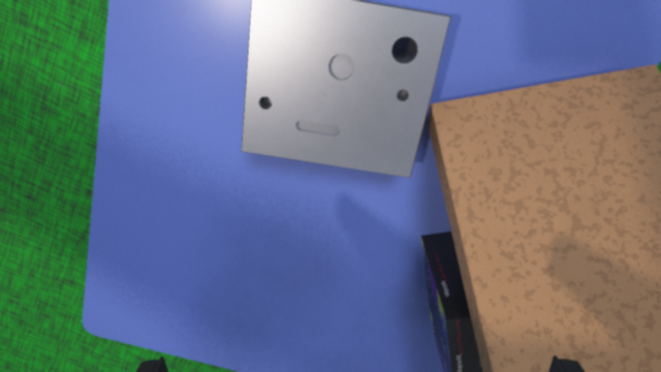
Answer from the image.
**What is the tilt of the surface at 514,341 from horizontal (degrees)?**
48

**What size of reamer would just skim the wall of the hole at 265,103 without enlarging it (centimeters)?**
0.6

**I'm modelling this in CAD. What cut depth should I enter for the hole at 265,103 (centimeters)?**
1.1

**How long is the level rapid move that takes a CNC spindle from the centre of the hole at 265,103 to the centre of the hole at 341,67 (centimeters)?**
3.7

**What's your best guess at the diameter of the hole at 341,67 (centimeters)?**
1.1

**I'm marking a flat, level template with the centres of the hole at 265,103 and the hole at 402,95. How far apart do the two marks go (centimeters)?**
6.1

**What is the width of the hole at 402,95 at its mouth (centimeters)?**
0.5

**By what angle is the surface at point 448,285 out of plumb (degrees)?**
0

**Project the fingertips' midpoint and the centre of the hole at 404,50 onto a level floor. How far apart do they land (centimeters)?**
6.5

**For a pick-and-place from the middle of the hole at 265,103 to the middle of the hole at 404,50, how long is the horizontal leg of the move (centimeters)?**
6.5

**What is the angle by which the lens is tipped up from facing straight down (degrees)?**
24

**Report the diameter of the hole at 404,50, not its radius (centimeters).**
1.1

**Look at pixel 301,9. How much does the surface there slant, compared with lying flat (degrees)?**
0

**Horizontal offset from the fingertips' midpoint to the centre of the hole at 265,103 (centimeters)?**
5.5

